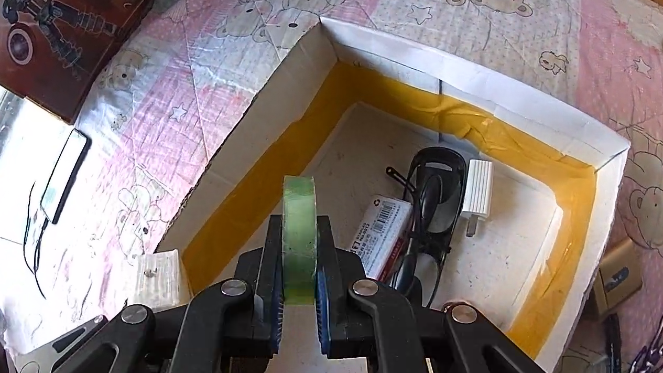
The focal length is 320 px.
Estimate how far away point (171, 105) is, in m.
0.423
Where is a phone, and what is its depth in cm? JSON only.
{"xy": [64, 177], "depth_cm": 47.2}
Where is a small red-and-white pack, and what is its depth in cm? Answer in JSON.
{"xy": [383, 229], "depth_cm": 23.4}
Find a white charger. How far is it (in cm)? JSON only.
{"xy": [478, 192], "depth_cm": 21.2}
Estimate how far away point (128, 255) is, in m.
0.347
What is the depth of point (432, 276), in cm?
21.8
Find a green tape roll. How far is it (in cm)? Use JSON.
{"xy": [298, 232], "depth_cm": 9.5}
